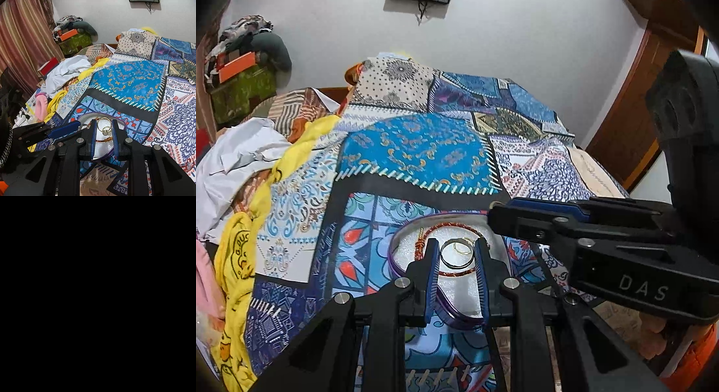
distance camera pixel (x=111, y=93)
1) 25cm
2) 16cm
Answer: 1
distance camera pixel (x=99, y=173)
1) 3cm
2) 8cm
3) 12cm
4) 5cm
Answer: 3
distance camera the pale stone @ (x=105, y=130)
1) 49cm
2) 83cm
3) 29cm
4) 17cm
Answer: 4
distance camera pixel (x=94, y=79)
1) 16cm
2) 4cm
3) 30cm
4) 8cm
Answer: 3
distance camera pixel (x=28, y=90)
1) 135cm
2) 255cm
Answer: 1
